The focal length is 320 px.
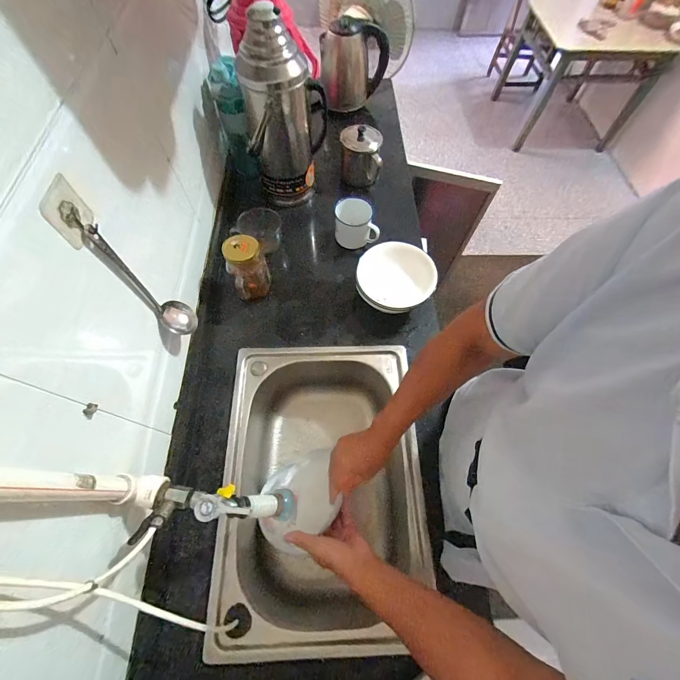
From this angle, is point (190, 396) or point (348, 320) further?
point (348, 320)

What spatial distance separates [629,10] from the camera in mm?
1462

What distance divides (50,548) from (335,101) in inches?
48.18

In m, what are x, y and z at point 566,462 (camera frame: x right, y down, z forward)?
(0.173, 0.093, 0.243)

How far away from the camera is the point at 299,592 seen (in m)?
0.605

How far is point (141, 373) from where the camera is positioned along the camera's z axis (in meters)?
0.633

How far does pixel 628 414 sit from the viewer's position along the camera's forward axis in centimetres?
20.1

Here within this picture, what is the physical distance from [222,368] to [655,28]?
2305mm

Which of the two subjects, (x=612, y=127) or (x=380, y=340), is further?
(x=612, y=127)

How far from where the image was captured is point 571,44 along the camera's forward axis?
1418 mm

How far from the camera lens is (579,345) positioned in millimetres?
242

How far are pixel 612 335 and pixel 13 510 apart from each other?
1.615 feet

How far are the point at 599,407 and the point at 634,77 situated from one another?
2.242 m

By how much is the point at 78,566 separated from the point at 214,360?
14.61 inches

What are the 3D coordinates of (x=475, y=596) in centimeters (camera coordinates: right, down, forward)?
(20.2, 38.2, 47.4)

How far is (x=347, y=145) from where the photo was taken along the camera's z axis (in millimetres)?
797

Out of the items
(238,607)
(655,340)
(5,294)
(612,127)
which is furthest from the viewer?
(612,127)

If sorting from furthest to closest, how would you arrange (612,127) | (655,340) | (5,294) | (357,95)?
1. (612,127)
2. (357,95)
3. (5,294)
4. (655,340)

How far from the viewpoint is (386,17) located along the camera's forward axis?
3.862ft

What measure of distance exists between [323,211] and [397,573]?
0.821m

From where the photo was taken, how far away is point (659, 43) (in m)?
1.419

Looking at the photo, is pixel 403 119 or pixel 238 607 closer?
pixel 238 607

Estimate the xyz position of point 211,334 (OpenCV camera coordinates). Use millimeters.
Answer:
(-271, -11, 671)
